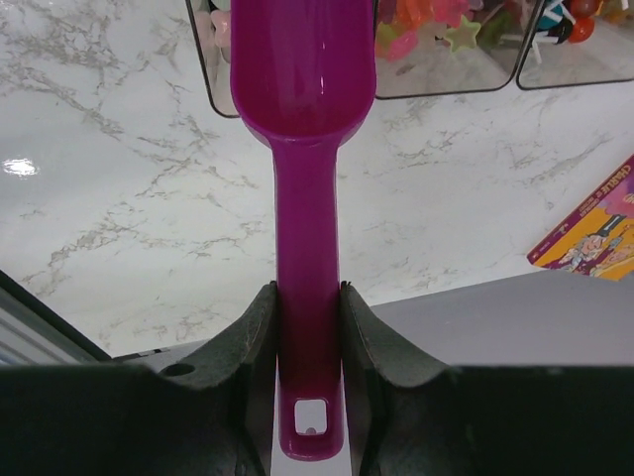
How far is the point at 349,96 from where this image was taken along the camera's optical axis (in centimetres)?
11.9

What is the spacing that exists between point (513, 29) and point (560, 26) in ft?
0.098

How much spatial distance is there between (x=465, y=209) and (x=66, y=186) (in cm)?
33.1

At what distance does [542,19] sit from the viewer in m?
0.235

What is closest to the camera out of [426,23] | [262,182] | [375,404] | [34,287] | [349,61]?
[375,404]

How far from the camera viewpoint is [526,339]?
47.2 cm

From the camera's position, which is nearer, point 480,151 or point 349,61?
point 349,61

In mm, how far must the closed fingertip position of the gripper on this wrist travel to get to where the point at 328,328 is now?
25

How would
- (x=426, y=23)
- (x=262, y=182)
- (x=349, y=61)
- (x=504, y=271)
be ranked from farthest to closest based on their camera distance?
(x=504, y=271) > (x=262, y=182) > (x=426, y=23) > (x=349, y=61)

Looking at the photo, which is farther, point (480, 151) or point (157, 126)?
point (480, 151)

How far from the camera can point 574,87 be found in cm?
27.9

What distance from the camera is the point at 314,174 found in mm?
123

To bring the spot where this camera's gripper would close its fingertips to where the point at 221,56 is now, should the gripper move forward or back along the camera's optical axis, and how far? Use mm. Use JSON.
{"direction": "forward", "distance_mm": 81}

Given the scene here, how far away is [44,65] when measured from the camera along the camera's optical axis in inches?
8.76

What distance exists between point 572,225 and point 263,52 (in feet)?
1.240

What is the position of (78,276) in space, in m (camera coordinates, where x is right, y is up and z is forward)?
(-0.219, -0.034, 0.356)

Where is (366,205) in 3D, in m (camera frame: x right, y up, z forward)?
(0.044, 0.029, 0.339)

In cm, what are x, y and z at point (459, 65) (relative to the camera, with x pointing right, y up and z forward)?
(9.6, 11.5, 25.5)

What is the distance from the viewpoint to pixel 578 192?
0.362 m

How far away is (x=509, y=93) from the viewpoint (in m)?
0.276

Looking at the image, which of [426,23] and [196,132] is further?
[196,132]

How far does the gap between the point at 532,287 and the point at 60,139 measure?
545 mm

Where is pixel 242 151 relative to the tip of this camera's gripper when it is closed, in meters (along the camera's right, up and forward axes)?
(-0.051, 0.084, 0.133)

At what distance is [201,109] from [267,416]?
0.703 feet

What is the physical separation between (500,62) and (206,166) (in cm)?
21.6

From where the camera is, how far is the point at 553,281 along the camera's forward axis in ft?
1.695

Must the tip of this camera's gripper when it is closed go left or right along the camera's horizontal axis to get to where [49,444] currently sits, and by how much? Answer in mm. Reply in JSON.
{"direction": "left", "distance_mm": 19}
